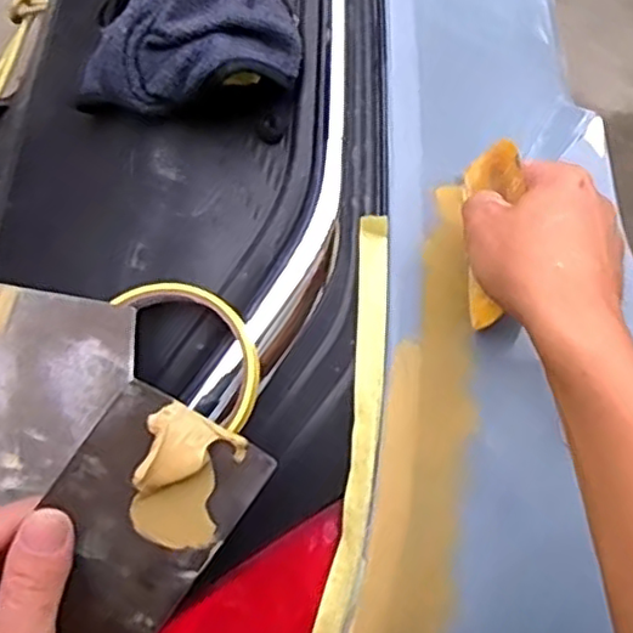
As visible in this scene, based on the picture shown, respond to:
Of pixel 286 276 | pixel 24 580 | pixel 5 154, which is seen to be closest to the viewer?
pixel 24 580

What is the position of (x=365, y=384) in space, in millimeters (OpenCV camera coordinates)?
(26, 33, 379)

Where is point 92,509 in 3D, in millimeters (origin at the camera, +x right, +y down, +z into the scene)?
(-88, 75, 323)

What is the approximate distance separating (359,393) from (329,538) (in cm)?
7.2

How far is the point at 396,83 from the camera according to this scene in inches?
16.96

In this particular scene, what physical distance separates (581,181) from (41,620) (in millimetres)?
291

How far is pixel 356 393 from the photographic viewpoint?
0.38 metres

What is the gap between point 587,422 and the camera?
291 mm

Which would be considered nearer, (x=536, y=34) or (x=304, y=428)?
(x=304, y=428)

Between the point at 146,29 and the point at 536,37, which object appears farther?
the point at 536,37

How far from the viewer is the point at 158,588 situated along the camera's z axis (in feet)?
1.10

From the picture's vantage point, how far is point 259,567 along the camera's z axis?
0.38 meters

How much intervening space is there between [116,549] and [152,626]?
0.123 feet

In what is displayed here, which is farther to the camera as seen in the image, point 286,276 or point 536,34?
point 536,34

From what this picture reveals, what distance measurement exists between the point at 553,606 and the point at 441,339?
0.583ft

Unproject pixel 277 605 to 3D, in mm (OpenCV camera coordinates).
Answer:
(-16, 136, 379)

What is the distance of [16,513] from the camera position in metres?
0.32

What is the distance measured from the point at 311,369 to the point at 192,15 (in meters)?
0.20

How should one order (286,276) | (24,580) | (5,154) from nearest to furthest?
(24,580) < (286,276) < (5,154)

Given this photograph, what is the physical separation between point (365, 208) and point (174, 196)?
0.10 m

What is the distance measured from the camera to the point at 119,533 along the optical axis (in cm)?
32.7

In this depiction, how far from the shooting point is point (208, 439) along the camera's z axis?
0.32 meters

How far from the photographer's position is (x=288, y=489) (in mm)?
384
